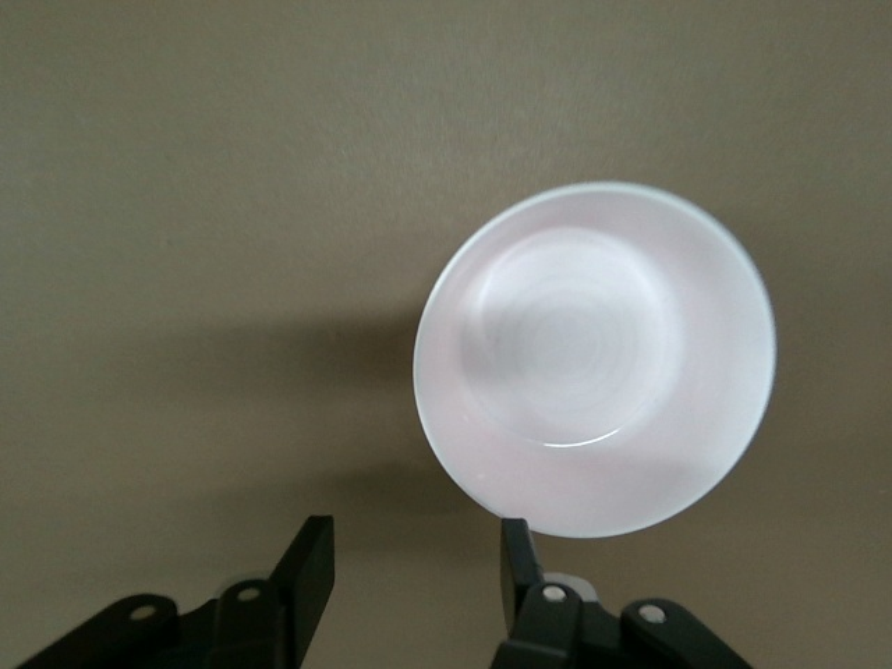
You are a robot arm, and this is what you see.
where's the white bowl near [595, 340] from the tool tip, lateral vertical and depth
Use m.
Answer:
0.067 m right, 0.058 m up, 0.053 m forward
